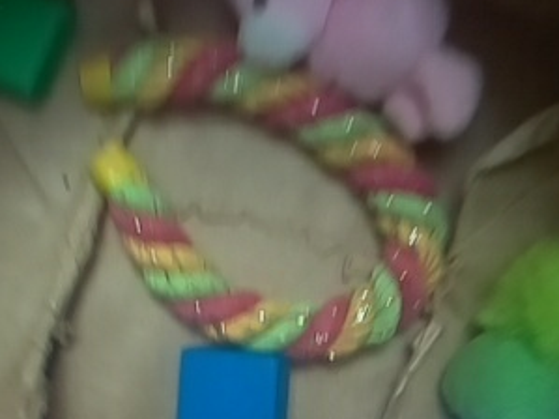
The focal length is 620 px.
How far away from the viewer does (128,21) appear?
189 mm

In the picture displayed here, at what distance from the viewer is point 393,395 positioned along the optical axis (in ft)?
0.61

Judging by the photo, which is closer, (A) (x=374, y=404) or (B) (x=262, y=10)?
(B) (x=262, y=10)

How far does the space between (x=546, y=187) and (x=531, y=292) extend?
3.9 centimetres

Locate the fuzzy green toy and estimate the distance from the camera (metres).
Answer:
[554,328], 0.162 metres

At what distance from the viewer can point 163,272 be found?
176 millimetres

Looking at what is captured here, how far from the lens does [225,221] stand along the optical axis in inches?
7.61

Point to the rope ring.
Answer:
(262,206)

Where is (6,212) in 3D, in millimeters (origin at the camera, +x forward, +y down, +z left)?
(183, 0, 84)

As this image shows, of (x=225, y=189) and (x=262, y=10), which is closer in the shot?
(x=262, y=10)

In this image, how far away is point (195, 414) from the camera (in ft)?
0.56

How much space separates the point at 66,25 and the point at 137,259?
0.07 metres

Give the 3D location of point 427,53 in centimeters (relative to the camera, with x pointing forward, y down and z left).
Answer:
(17.1, -4.1, -3.8)

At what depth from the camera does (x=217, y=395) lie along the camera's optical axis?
17.0 centimetres

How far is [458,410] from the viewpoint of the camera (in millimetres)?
175

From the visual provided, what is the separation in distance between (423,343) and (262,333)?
49 millimetres

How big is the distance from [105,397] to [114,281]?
0.04 m

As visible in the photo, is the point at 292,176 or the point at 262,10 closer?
the point at 262,10

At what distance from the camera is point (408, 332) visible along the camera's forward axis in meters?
0.19
